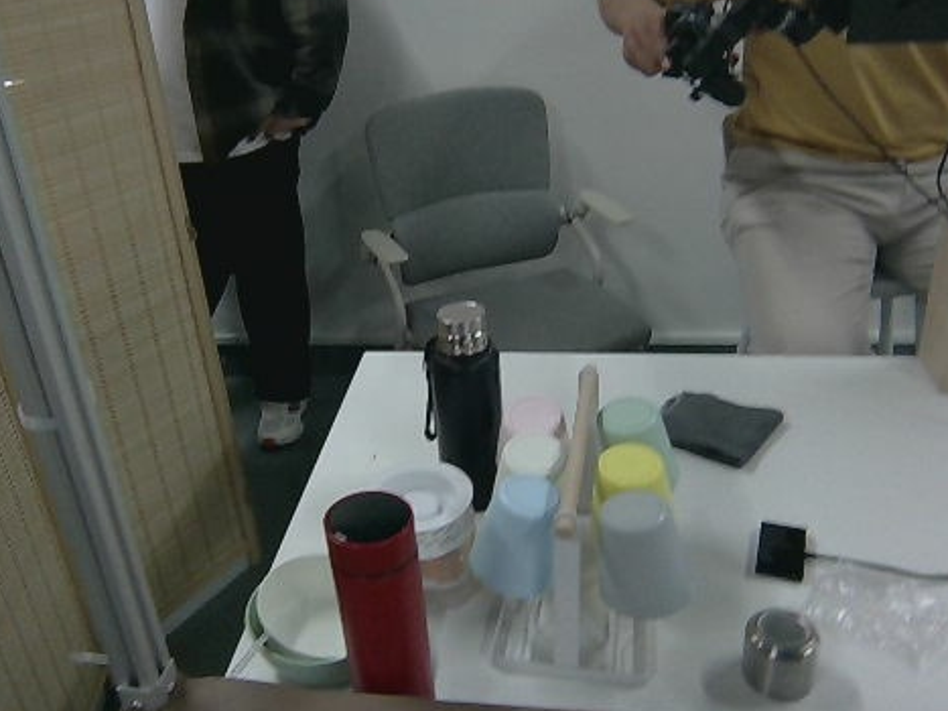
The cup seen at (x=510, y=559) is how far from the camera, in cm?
Approx. 76.9 centimeters.
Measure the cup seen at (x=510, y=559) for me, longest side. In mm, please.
Approx. 101 millimeters.
